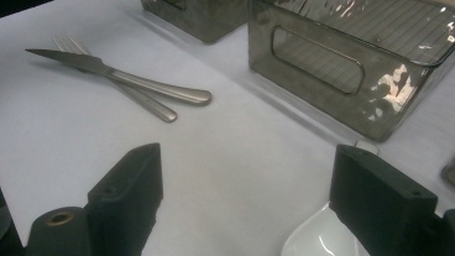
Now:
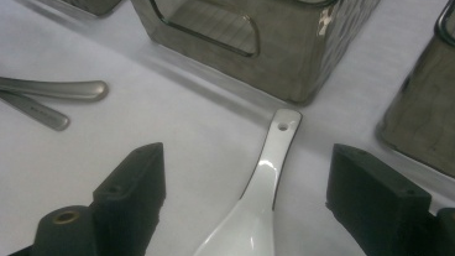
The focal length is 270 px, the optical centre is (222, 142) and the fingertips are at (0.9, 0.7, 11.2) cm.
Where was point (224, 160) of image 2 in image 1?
[310, 170]
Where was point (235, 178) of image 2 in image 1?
[320, 187]
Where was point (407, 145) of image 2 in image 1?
out of view
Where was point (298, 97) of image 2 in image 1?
[376, 134]
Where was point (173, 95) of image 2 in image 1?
[267, 114]
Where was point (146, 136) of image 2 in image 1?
[243, 141]
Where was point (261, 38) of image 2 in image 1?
[363, 83]
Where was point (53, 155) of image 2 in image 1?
[162, 140]
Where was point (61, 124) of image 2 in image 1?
[170, 117]
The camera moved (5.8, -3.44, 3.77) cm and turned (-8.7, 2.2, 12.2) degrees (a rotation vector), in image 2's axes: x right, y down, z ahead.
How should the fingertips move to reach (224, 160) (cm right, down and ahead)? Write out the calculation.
In image 1: (310, 170)
Lens distortion: small
Without the rotation = (310, 170) rotated by (8.7, -2.2, -12.2) degrees = (298, 111)
Parallax in x = 298 - 224 = 74 px
Pixels from centre = 298 - 222 = 76 px
Depth = (focal length * move right - pixels from centre * move ahead) / parallax = (270 * 5.8 - 76 * 3.77) / 74 = (1566 - 286.52) / 74 = 1279.48 / 74 = 17.3 cm
Right of the camera = (x - centre x) * depth / focal length = (224 - 222) * 17.3 / 270 = 0.1 cm
Down from the camera = (y - centre y) * depth / focal length = (160 - 142) * 17.3 / 270 = 1.2 cm
From the fingertips = (right, down, depth) - fingertips = (0.1, 1.2, 17.3) - (0.9, 0.7, 11.2) = (-0.8, 0.5, 6.1) cm
Would closing now pinch that exact spot? no
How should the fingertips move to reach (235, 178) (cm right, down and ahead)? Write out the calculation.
In image 1: (320, 187)
Lens distortion: small
Without the rotation = (320, 187) rotated by (8.7, -2.2, -12.2) degrees = (311, 125)
Parallax in x = 311 - 235 = 76 px
Pixels from centre = 311 - 222 = 89 px
Depth = (focal length * move right - pixels from centre * move ahead) / parallax = (270 * 5.8 - 89 * 3.77) / 76 = (1566 - 335.53) / 76 = 1230.47 / 76 = 16.2 cm
Right of the camera = (x - centre x) * depth / focal length = (235 - 222) * 16.2 / 270 = 0.8 cm
Down from the camera = (y - centre y) * depth / focal length = (178 - 142) * 16.2 / 270 = 2.2 cm
From the fingertips = (right, down, depth) - fingertips = (0.8, 2.2, 16.2) - (0.9, 0.7, 11.2) = (-0.1, 1.5, 5.0) cm
Would closing now pinch that exact spot? no
